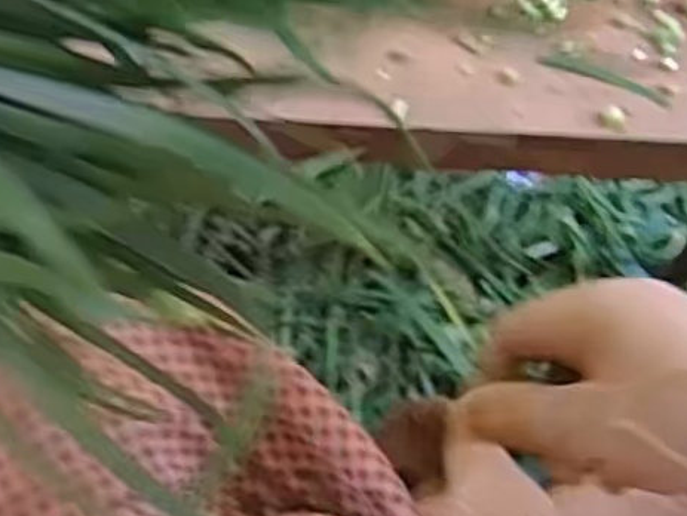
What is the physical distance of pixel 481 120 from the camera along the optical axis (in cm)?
48.4

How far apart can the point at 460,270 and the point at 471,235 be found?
0.112 ft

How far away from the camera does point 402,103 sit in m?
0.482

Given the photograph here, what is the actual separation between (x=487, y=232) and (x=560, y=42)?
329 mm

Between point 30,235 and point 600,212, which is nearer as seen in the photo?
point 30,235

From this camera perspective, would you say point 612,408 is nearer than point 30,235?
No

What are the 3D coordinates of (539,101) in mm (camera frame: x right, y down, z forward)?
(101, -80, 486)

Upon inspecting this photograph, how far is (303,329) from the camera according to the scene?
787 millimetres

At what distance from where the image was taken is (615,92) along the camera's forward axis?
487mm

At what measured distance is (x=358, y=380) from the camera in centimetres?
77.2

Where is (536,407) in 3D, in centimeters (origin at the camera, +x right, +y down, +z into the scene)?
(6.7, 5.1, 33.7)

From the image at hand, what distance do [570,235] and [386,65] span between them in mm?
380

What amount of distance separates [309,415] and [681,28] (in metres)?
0.276

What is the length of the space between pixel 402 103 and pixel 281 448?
17.8 centimetres

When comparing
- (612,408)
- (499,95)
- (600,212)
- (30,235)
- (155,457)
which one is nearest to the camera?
(30,235)

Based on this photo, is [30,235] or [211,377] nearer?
[30,235]

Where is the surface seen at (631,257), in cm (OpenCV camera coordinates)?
(24.9, -0.1, 82.7)

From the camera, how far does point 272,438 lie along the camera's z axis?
463 mm

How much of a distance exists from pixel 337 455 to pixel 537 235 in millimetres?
425

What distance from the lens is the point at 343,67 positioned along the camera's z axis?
487 mm

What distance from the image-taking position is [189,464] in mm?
456

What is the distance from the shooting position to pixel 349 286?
2.618 feet

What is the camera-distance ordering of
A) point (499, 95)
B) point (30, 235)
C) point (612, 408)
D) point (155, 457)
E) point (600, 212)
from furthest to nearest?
1. point (600, 212)
2. point (499, 95)
3. point (155, 457)
4. point (612, 408)
5. point (30, 235)
